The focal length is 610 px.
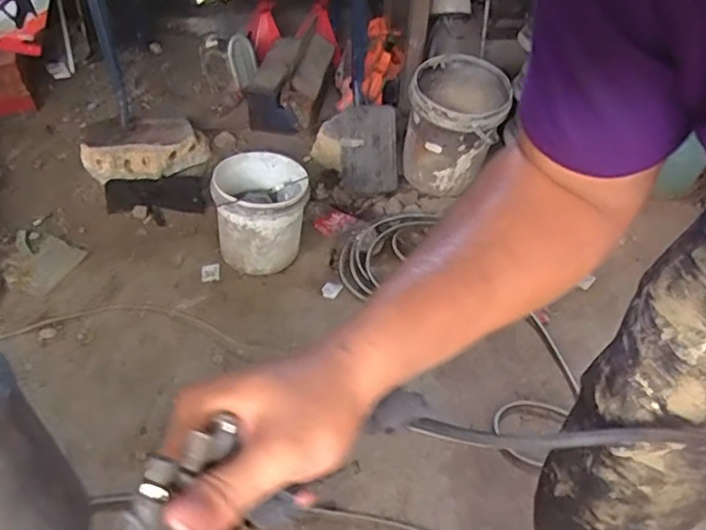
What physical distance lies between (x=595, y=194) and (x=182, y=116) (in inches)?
71.36

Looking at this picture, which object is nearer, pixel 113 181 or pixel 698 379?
pixel 698 379

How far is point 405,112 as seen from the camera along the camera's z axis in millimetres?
1968

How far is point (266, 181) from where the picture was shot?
5.570 ft

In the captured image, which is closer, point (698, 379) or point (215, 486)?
point (215, 486)

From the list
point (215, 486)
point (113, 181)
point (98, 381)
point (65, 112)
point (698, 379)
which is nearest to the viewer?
point (215, 486)

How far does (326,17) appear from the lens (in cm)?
203.0

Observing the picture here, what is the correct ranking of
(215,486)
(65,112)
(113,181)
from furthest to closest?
(65,112) → (113,181) → (215,486)

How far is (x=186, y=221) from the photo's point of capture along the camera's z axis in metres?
1.803

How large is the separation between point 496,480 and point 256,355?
634mm

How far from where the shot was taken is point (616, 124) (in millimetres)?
332

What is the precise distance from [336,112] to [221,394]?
1.874 meters

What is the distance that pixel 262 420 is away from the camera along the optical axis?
0.293 metres

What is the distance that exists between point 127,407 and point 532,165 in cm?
122.2

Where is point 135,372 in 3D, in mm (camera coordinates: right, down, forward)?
(-519, 255, 1427)

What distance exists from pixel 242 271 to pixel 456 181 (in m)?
0.736

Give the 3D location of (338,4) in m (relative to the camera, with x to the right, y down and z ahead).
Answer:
(-0.049, -0.881, 2.047)

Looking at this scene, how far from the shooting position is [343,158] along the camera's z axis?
1902mm

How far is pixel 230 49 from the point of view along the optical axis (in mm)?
2048

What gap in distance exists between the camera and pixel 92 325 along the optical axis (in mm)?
1478

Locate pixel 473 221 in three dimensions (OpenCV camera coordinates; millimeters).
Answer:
(81, -29, 411)

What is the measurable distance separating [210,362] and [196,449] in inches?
49.22

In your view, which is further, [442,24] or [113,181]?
[442,24]
